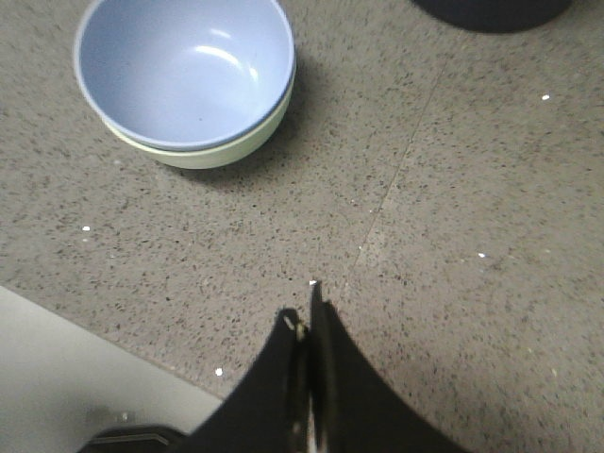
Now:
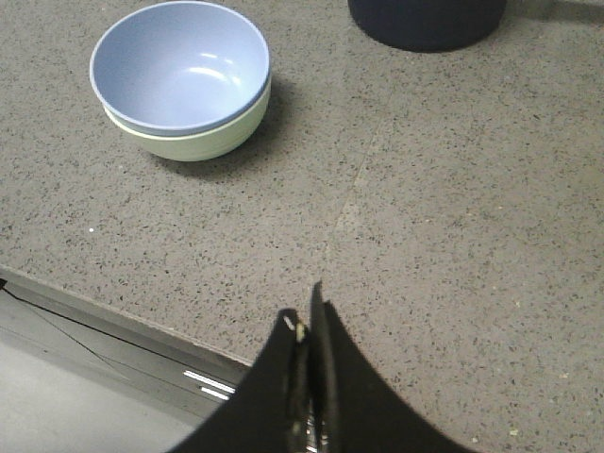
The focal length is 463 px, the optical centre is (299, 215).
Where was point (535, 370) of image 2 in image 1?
[562, 452]
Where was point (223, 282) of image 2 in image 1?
[229, 317]
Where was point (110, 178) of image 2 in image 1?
[106, 176]
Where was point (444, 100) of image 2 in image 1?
[497, 102]
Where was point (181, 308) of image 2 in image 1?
[183, 344]
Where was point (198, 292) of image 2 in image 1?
[202, 326]
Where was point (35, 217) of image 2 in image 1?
[23, 219]
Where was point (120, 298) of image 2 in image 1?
[117, 327]
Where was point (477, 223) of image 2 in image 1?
[518, 268]
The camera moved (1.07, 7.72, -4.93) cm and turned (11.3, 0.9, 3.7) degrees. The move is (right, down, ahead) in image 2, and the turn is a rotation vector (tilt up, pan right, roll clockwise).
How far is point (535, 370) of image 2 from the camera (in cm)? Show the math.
In image 1: (562, 452)
Lens distortion: small
With the camera's turn undone = (562, 452) rotated by (-11.3, -0.9, -3.7) degrees = (605, 558)
Parallax in y = 558 - 370 = 188 px
Pixels from centre = 558 - 215 = 343 px
Depth = (focal length * move down - pixels from centre * move ahead) / parallax = (463 * 7.72 - 343 * (-4.93)) / 188 = (3574.36 - (-1690.99)) / 188 = 5265.35 / 188 = 28.0 cm
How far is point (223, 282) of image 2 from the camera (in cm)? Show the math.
In image 1: (229, 317)
Lens distortion: small
With the camera's turn undone = (229, 317) rotated by (-11.3, -0.9, -3.7) degrees = (227, 424)
Parallax in y = 424 - 282 = 142 px
Pixels from centre = 424 - 215 = 209 px
Depth = (focal length * move down - pixels from centre * move ahead) / parallax = (463 * 7.72 - 209 * (-4.93)) / 142 = (3574.36 - (-1030.37)) / 142 = 4604.73 / 142 = 32.4 cm
